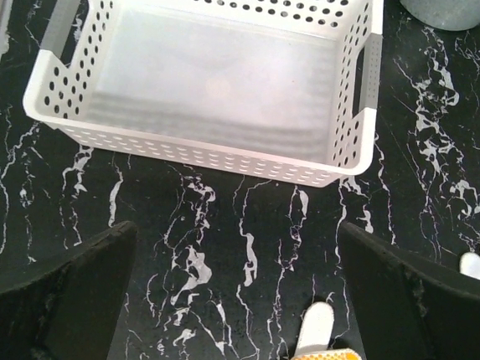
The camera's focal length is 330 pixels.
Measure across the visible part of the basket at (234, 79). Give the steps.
Physical span ≈ 30.3 cm
Opposite edges: (28, 85), (378, 85)
Span in the image = 378 − 28 = 350 px
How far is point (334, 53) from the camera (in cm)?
39.0
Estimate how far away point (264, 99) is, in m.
0.371
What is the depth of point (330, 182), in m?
0.329
